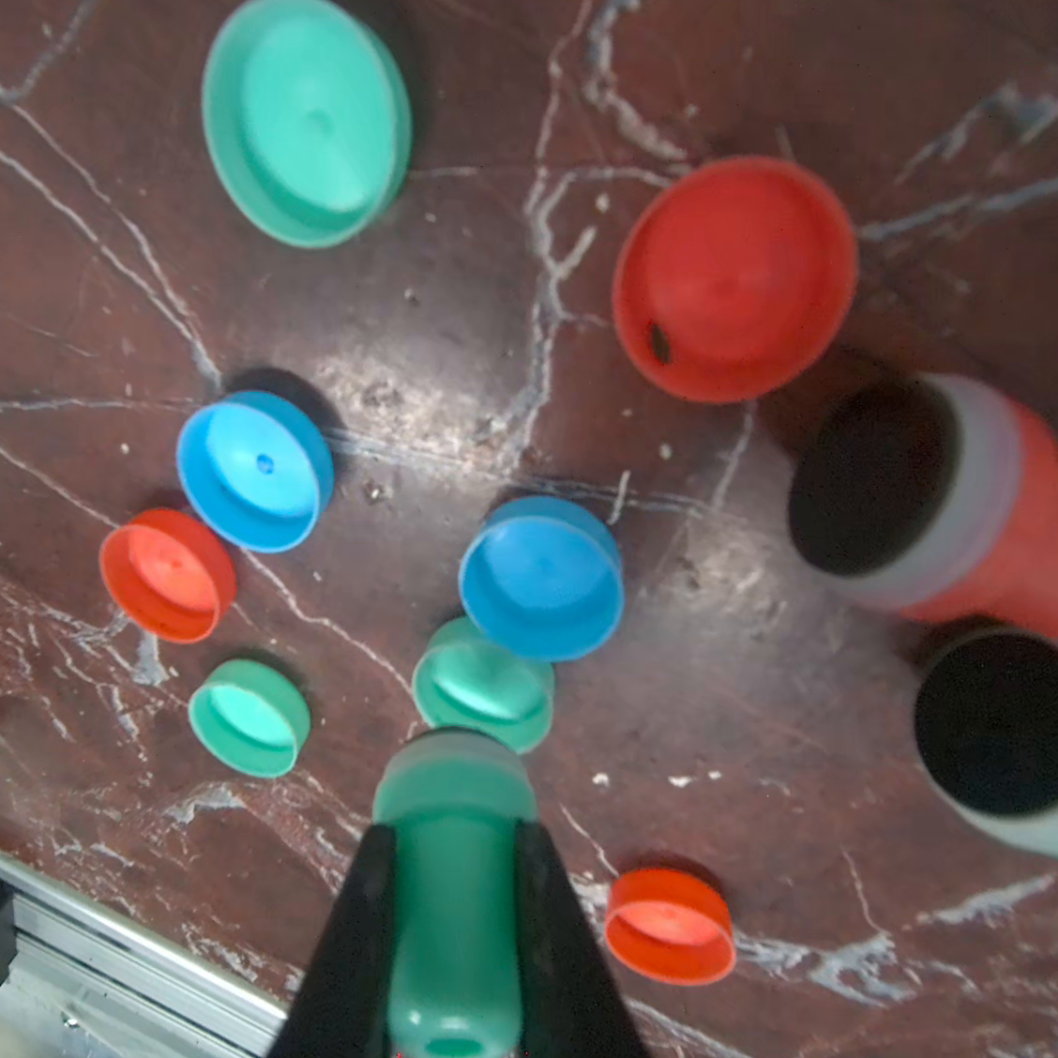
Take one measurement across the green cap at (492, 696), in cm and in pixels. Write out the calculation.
Real span: about 2.7 cm
Opposite edges: (422, 657), (550, 728)
Span in pixels = sqrt((550 - 422)^2 + (728 - 657)^2) = 146 px
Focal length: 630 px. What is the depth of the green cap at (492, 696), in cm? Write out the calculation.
Depth = focal length * real span / span in pixels = 630 * 2.7 / 146 = 11.7 cm
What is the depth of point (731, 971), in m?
0.146
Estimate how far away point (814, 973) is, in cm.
13.9
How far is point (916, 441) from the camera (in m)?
0.069
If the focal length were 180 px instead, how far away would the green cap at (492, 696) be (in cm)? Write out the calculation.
Depth = focal length * real span / span in pixels = 180 * 2.7 / 146 = 3.3 cm
